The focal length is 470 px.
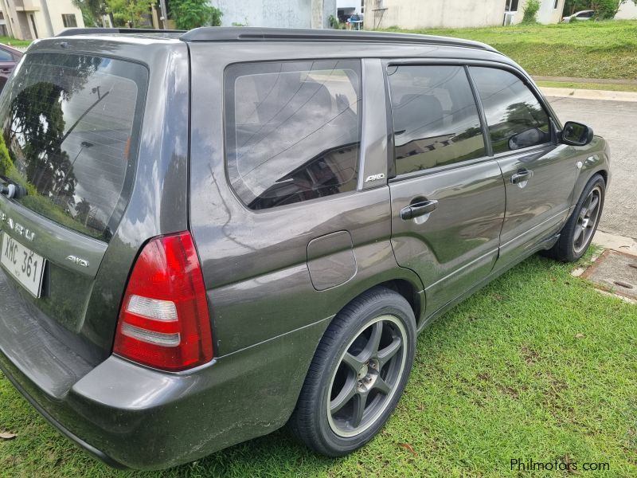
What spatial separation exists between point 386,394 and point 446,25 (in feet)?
118

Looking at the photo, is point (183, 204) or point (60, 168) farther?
point (60, 168)

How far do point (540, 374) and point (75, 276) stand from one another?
2.41m

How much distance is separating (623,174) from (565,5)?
42.4 metres

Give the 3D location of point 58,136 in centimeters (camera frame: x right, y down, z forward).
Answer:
(-99, -39, 181)

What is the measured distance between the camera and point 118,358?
4.99ft

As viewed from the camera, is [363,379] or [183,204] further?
[363,379]

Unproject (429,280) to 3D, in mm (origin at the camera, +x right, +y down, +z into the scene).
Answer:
(553, 208, 2363)

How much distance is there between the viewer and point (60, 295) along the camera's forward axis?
167 centimetres

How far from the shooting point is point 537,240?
3.34 metres

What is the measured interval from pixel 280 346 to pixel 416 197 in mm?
931

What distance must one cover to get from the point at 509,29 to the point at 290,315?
3110 cm

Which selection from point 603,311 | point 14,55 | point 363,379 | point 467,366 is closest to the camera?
point 363,379

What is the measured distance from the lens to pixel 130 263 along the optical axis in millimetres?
1441

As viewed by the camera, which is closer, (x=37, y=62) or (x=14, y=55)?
(x=37, y=62)

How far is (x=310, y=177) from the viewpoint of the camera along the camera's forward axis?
179 cm

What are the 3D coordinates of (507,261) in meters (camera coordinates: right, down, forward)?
(1.23, 0.15, 3.10)

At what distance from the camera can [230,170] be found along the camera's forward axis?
1.56 m

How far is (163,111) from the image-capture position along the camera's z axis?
4.76ft

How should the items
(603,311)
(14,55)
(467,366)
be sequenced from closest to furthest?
(467,366) < (603,311) < (14,55)

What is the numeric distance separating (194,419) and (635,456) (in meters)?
1.98

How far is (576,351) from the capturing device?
2.84 meters

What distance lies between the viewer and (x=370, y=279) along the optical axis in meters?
1.96
